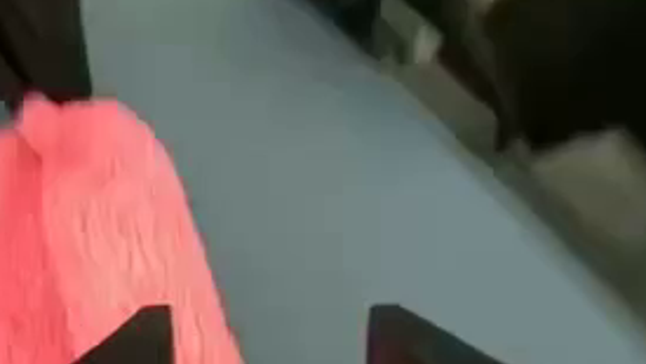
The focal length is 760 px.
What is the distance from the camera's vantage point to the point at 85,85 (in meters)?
0.221

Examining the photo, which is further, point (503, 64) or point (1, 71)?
point (503, 64)

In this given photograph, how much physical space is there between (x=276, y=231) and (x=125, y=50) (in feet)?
0.293

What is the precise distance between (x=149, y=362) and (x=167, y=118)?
178 mm

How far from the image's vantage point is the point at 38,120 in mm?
214

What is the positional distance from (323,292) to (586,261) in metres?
0.092

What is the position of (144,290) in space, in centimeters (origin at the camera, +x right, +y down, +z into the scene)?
(-4.5, 2.7, 18.7)

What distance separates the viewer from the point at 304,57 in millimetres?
289

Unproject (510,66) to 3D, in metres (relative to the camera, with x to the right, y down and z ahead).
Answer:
(0.065, -0.041, 0.286)

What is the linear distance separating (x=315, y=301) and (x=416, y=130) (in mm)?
85

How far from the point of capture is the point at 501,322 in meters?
0.240

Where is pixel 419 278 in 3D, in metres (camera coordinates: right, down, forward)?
(0.028, 0.030, 0.241)

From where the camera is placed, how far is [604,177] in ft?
0.944

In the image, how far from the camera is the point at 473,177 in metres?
0.274

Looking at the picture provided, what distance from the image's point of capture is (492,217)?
0.869ft

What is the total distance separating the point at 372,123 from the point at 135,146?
9.6 centimetres

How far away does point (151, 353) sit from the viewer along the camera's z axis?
0.086 meters

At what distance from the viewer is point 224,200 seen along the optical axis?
9.41 inches

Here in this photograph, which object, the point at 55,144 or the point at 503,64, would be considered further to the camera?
the point at 503,64
